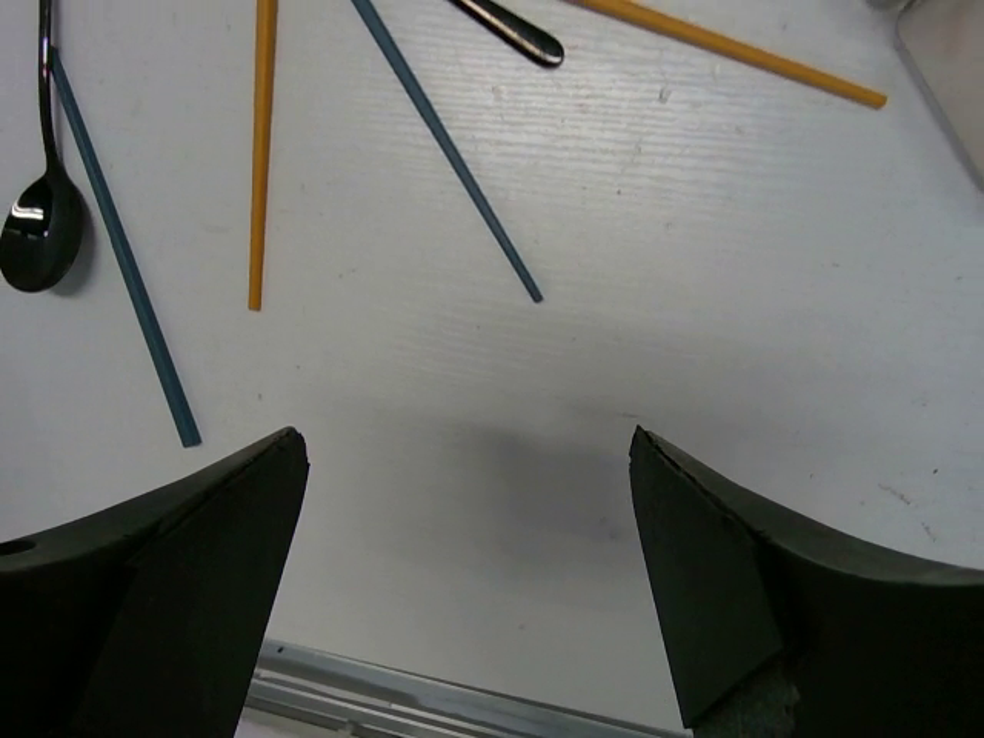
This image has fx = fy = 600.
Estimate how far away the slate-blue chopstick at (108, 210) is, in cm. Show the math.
Actual size ≈ 18.3 cm
Endpoints: (52, 54), (193, 445)
Apparent size = √((193 - 52)² + (445 - 54)²) = 416 px
Distance = focal length · actual size / apparent size = 600 · 18.3 / 416 = 26.4 cm
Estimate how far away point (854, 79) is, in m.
0.22
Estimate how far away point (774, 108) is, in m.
0.22
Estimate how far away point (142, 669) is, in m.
0.08
